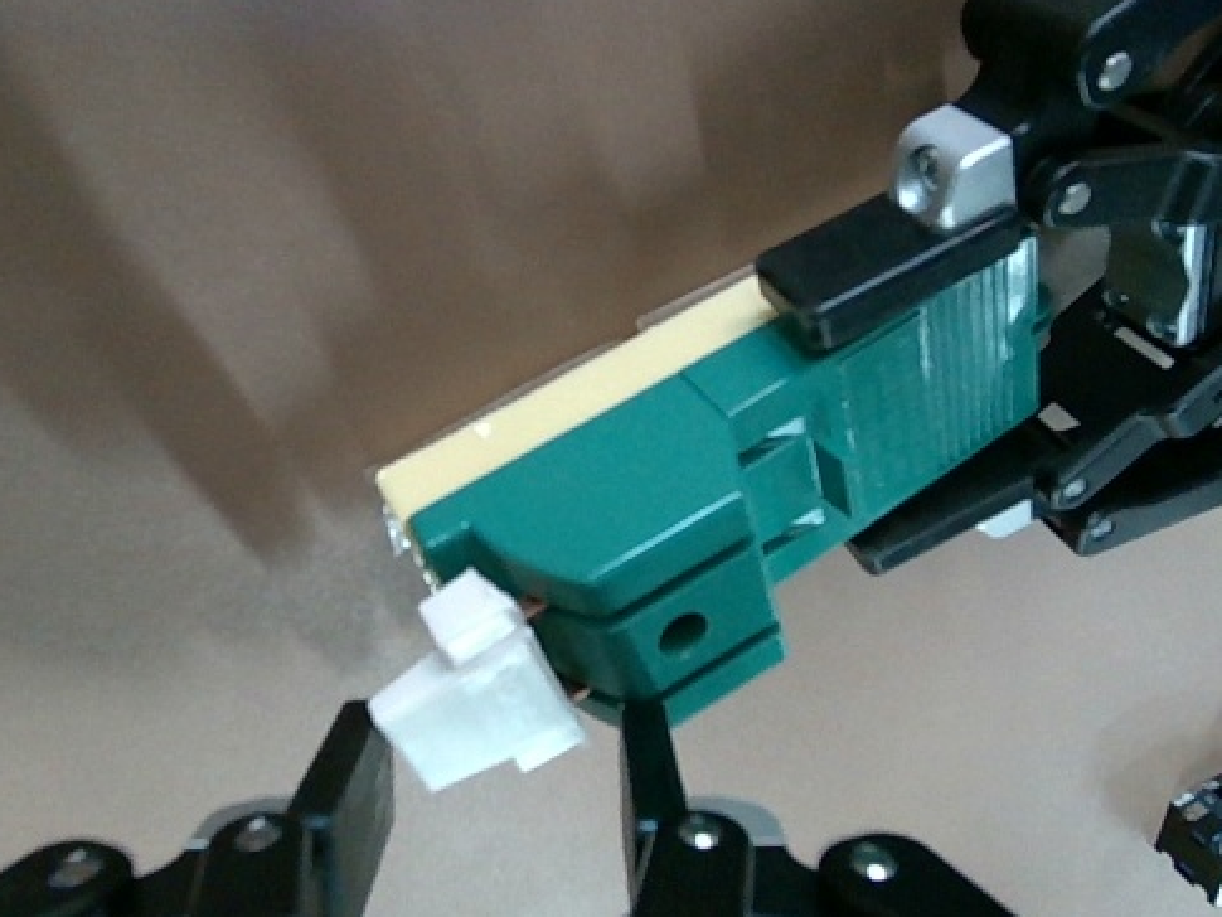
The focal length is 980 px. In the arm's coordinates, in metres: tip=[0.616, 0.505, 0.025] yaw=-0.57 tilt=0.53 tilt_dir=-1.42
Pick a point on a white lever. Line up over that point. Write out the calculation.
White lever: pixel (482, 711)
Going straight down, the gripper lands at: (441, 633)
Gap right in the picture ≈ -0.005 m, after correcting for the viewing angle (in raw pixels, the point is right of the landing spot)
Gap up in the picture ≈ 0.022 m, after correcting for the viewing angle (in raw pixels, the point is below the landing spot)
Picture right, in the arm's axes = (cos(yaw), sin(yaw)) = (cos(-0.57), sin(-0.57)) = (0.842, -0.540)
Picture up, in the arm's axes = (-sin(yaw), cos(yaw)) = (0.540, 0.842)
Move = gap right × picture right + gap up × picture up = -0.005 × (0.842, -0.540) + 0.022 × (0.540, 0.842) = (0.008, 0.021) m
Goal = tip + move = (0.616, 0.505) + (0.008, 0.021) = (0.624, 0.526) m
Distance to move = √(0.008² + 0.021²) = 0.022 m
Already lined up (within 0.02 m)? 0.022 ≥ 0.02, so no
